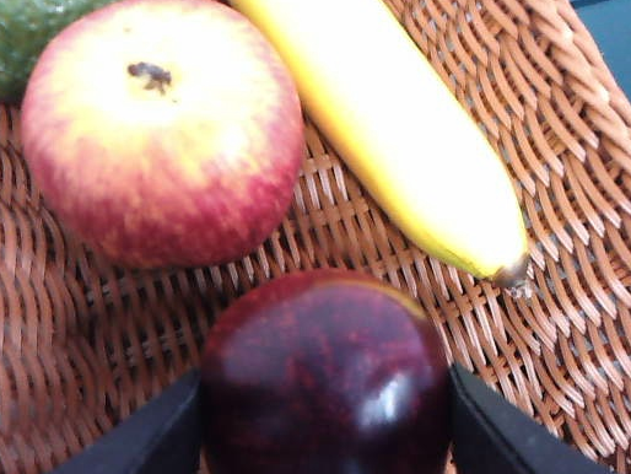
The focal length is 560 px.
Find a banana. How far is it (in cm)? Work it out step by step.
Pixel: (375, 97)
Edge pixels: (330, 141), (430, 66)
Apparent size = √((430 - 330)² + (141 - 66)²) = 125 px
True size ≈ 3.8 cm
Distance from the camera = focal length · true size / apparent size = 560 · 3.8 / 125 = 17.0 cm
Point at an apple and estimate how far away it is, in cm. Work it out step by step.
Pixel: (162, 116)
Edge pixels: (21, 129), (302, 129)
Apparent size = 302 - 21 = 281 px
True size ≈ 6.7 cm
Distance from the camera = focal length · true size / apparent size = 560 · 6.7 / 281 = 13.4 cm
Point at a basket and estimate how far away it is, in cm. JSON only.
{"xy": [53, 340], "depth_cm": 15.8}
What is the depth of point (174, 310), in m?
0.180
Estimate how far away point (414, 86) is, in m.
0.164
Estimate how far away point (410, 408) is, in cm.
10.2
